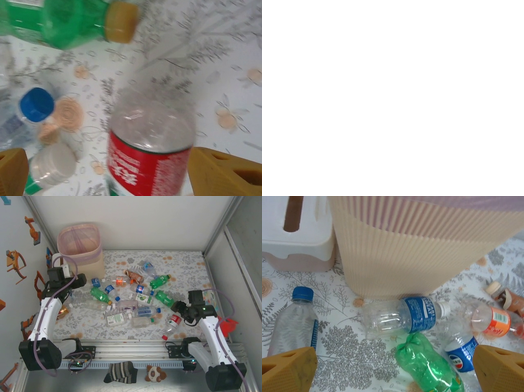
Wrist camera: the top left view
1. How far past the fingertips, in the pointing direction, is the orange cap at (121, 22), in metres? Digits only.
0.079
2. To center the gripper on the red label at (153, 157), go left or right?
right
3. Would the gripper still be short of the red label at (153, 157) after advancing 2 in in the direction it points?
nope
